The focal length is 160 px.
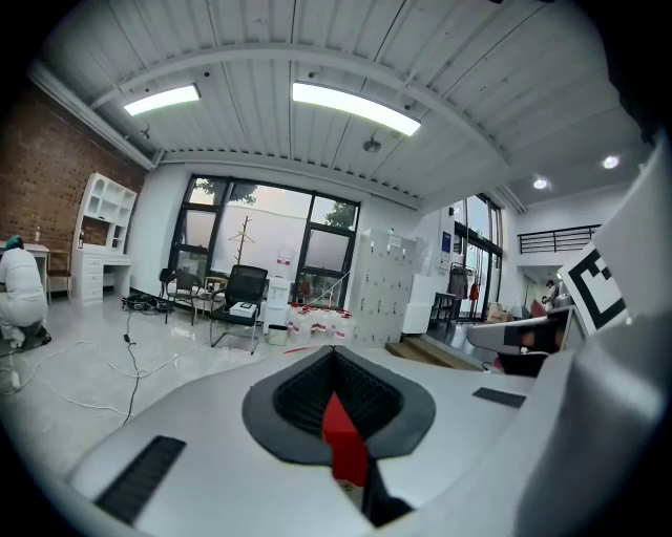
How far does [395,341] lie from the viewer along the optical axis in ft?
7.674

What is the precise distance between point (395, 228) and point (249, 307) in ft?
8.947

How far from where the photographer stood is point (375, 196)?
8.948 feet

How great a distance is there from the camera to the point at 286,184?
104.39 inches

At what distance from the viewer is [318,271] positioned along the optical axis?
2804 mm

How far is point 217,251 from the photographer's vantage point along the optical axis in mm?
2477

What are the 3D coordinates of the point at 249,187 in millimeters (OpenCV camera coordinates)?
(-1514, -1607, 2583)

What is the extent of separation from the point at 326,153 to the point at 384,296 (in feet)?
7.748

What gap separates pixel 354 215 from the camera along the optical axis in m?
2.967

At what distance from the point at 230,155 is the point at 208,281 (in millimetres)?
2162

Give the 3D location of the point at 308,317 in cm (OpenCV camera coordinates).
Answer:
(-29.4, 62.0, 209.9)

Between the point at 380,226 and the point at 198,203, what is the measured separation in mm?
3472

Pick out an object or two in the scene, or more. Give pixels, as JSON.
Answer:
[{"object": "red cloth", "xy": [342, 441]}]

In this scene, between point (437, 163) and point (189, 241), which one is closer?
point (437, 163)

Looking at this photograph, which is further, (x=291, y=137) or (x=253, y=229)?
(x=253, y=229)

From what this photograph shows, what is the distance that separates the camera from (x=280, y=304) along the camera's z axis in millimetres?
2126

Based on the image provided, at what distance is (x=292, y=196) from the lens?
2.730 metres

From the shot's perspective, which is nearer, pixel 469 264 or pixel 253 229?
pixel 253 229
